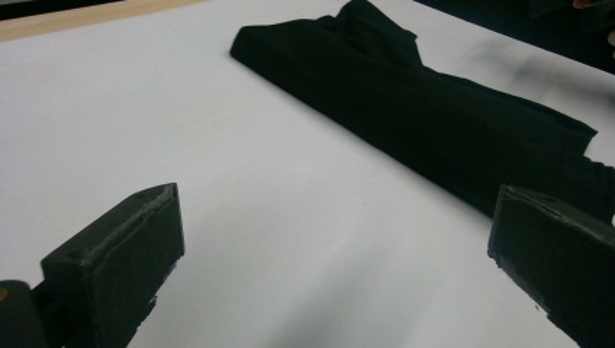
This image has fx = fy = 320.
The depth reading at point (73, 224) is 6.7 inches.
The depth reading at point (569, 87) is 15.5 inches.
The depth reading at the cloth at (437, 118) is 10.1 inches.
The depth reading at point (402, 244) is 7.4 inches.
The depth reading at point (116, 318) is 2.4 inches.
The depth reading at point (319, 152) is 9.3 inches.
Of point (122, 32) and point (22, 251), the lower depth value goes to point (22, 251).
